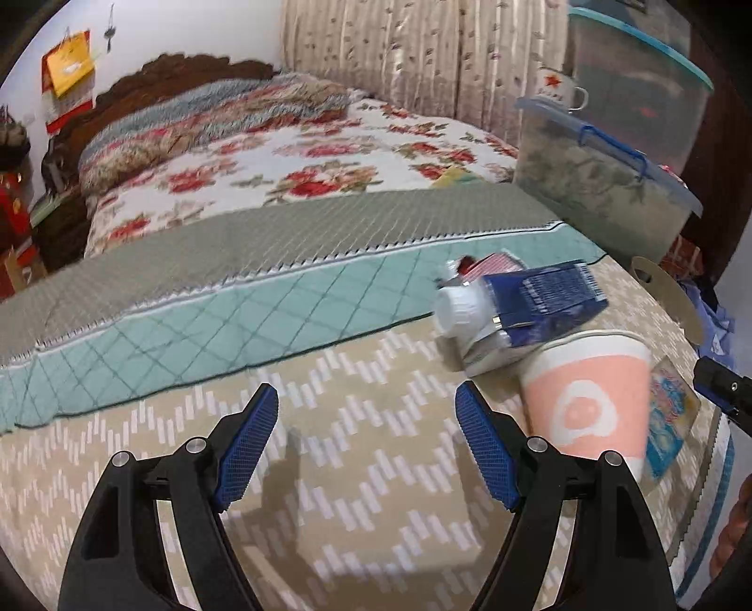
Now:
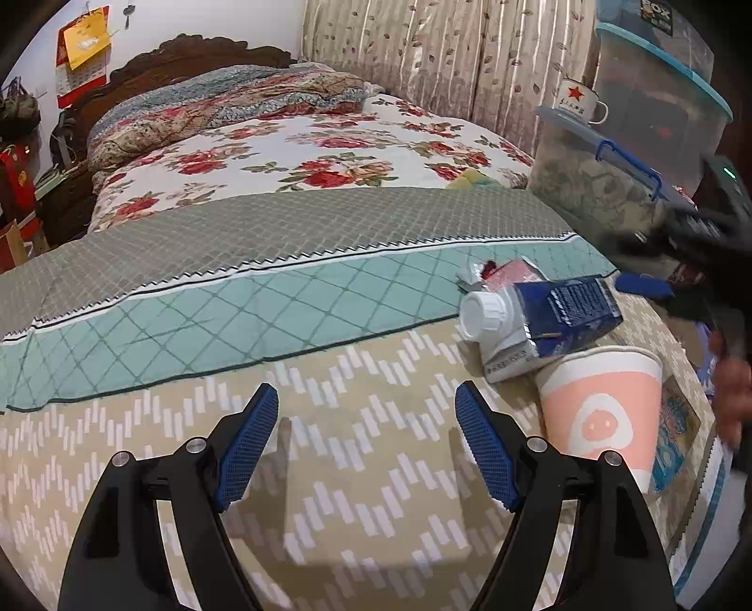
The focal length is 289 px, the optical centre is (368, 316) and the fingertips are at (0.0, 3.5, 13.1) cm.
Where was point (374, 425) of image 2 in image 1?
[351, 424]
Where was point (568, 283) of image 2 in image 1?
[544, 271]
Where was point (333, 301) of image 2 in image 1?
[312, 308]
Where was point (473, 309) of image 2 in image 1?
[443, 304]
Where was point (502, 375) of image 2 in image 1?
[480, 368]
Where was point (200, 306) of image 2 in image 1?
[189, 320]
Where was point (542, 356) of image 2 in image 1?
[516, 346]
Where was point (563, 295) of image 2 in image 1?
[538, 284]
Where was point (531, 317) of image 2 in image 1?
[502, 307]
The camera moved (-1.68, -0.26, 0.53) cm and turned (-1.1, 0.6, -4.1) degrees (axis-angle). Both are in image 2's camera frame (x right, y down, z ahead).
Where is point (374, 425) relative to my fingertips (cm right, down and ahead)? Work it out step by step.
Match in image 1: (351, 424)
Lens distortion: small
Without the rotation = (351, 424) rotated by (1.1, -0.6, 4.1) degrees = (341, 416)
Parallax in x = 341 - 374 = -33 px
Pixels from centre = 341 - 368 = -27 px
Depth = (focal length · move right - pixels from centre · move ahead) / parallax = (289 · (-1.68) - (-27) · 0.53) / (-33) = (-485.52 - (-14.31)) / (-33) = -471.21 / (-33) = 14.3 cm
Right of the camera ≈ 0.3 cm
Down from the camera ≈ 5.7 cm
From the fingertips = (right, down, depth) - fingertips = (0.3, 5.7, 14.3) - (0.0, 3.5, 13.1) = (0.3, 2.2, 1.2) cm
If I closed now, would that point be between the fingertips? no
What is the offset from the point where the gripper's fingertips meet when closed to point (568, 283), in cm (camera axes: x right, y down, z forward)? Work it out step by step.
Match in image 1: (544, 271)
Lens distortion: too large to triangulate
Depth ≈ 15.4 cm
Right of the camera ≈ 13.0 cm
Down from the camera ≈ -2.1 cm
From the fingertips = (right, down, depth) - fingertips = (13.0, -2.1, 15.4) - (0.0, 3.5, 13.1) = (13.0, -5.6, 2.3) cm
If I closed now, would that point be between the fingertips? no
